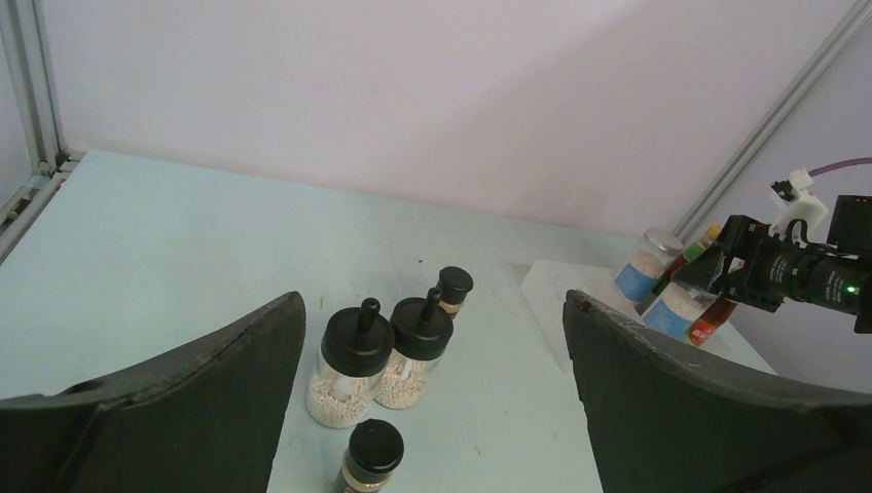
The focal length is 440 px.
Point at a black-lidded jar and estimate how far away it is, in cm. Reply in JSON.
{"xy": [373, 454], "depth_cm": 31.2}
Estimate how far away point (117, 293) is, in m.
0.460
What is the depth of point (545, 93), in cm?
73.8
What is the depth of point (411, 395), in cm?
45.8
